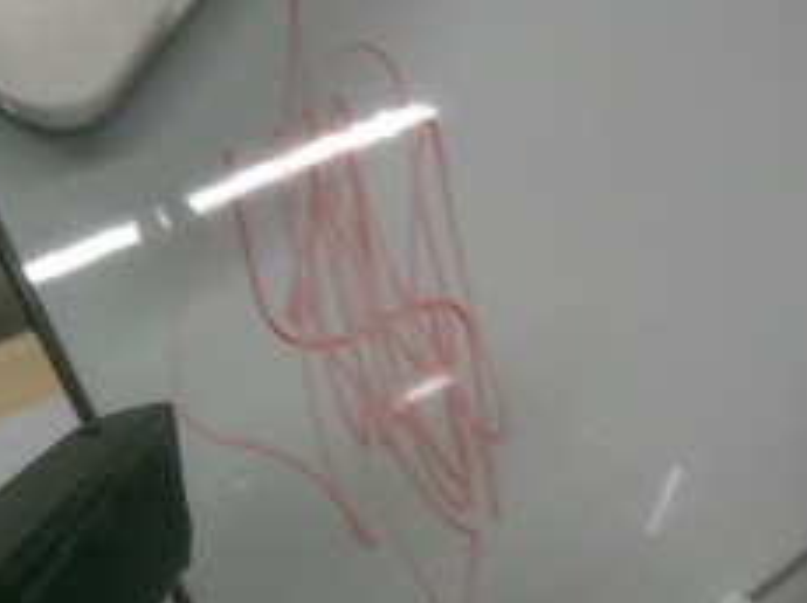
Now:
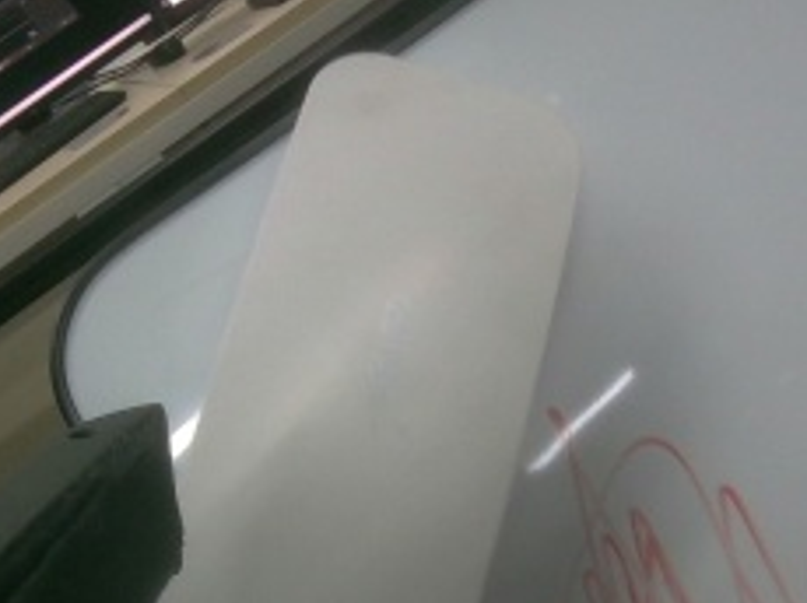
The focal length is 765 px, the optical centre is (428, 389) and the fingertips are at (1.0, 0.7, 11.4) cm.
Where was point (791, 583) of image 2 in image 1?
[462, 223]
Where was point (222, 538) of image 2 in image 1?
out of view
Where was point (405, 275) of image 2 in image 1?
out of view
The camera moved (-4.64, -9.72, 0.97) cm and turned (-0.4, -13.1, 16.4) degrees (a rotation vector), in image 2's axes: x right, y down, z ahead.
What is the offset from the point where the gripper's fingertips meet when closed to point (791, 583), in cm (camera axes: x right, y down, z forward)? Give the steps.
In image 1: (462, 223)
Lens distortion: small
With the camera's turn undone = (462, 223) rotated by (0.4, 13.1, -16.4) degrees = (588, 184)
Disparity in y = 184 - 583 = -399 px
Pixels from centre = 184 - 389 = -205 px
Depth = (focal length · move down - pixels from centre · move ahead) / disparity = (765 · (-9.72) - (-205) · 0.97) / (-399) = (-7435.8 - (-198.85)) / (-399) = -7236.95 / (-399) = 18.1 cm
Right of the camera = (x - centre x) · depth / focal length = (791 - 428) · 18.1 / 765 = 8.6 cm
Down from the camera = (y - centre y) · depth / focal length = (583 - 389) · 18.1 / 765 = 4.6 cm
Offset = (right, down, depth) - fingertips = (8.6, 4.6, 18.1) - (1.0, 0.7, 11.4) = (7.6, 3.9, 6.7) cm
Between the fingers? no
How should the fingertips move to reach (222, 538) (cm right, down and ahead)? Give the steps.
In image 1: out of view, so can't triangulate
Estimated depth ≈ 16.7 cm
Right of the camera = (x - centre x) · depth / focal length = (222 - 428) · 16.7 / 765 = -4.5 cm
Down from the camera = (y - centre y) · depth / focal length = (538 - 389) · 16.7 / 765 = 3.3 cm
Offset = (right, down, depth) - fingertips = (-4.5, 3.3, 16.7) - (1.0, 0.7, 11.4) = (-5.5, 2.6, 5.3) cm
Between the fingers? no
